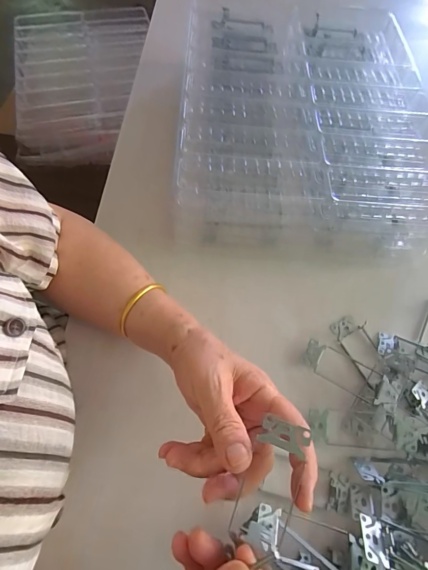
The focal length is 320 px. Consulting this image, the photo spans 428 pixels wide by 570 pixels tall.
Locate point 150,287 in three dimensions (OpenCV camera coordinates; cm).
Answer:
(-6.7, 0.1, 34.7)

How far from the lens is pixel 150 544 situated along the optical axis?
0.314m

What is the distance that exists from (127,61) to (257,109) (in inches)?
21.33

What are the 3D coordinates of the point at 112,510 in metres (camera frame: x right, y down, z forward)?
(-0.096, 0.214, 0.328)

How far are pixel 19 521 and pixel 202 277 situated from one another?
0.948 feet

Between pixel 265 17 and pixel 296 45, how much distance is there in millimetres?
73

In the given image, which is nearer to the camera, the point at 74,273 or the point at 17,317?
the point at 17,317

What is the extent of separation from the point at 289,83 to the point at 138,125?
0.249m

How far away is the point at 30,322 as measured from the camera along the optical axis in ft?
0.763

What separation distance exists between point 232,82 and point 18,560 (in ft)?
1.772

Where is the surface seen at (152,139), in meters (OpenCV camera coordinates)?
(-0.101, -0.241, 0.520)

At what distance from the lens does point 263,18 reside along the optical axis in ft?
1.643

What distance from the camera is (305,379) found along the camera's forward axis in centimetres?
37.3

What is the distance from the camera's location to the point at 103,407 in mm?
357

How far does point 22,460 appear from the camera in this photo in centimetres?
20.5

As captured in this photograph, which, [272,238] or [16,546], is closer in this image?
[16,546]

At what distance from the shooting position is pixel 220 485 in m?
0.244

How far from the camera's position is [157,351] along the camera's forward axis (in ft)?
1.072

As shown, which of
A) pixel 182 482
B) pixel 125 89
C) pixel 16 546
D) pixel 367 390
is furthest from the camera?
pixel 125 89

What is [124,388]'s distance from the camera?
0.367 metres

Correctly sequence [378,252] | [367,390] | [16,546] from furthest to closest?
1. [378,252]
2. [367,390]
3. [16,546]

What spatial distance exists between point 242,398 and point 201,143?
0.304 metres

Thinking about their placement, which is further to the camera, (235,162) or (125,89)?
(125,89)
